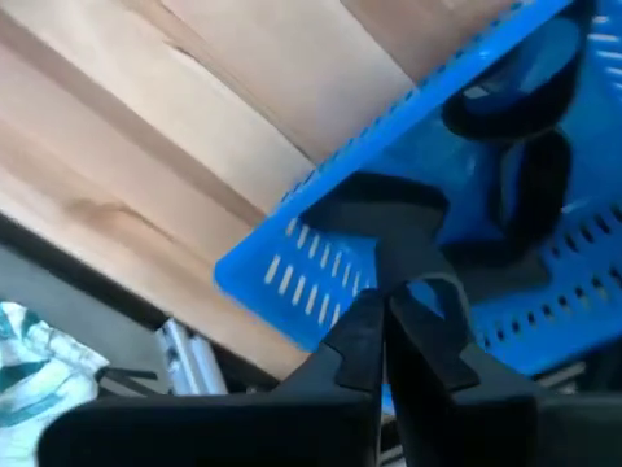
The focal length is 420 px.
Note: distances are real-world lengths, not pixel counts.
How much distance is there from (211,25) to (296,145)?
0.053 m

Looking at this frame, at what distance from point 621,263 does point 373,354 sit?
136 millimetres

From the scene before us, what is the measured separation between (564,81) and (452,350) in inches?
4.31

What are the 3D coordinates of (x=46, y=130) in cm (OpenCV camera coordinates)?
(-11.2, -4.4, 18.7)

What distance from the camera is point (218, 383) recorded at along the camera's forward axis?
243 millimetres

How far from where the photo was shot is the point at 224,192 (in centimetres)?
19.4

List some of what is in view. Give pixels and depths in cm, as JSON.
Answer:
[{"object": "blue basket", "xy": [599, 183], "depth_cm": 16.3}]

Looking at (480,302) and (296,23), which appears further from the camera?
(480,302)

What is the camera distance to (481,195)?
0.173m

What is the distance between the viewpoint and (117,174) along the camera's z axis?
7.70 inches

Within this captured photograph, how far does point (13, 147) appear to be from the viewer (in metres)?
0.194

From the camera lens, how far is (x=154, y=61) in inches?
6.44

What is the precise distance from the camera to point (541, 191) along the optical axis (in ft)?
0.516

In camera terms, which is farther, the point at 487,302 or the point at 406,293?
the point at 487,302

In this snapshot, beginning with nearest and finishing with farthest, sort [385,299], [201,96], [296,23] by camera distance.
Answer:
[385,299], [296,23], [201,96]

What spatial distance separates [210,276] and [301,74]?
0.117m

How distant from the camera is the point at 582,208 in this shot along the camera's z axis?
0.169 m

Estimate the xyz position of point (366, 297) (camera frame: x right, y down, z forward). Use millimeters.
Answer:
(13, 15, 96)
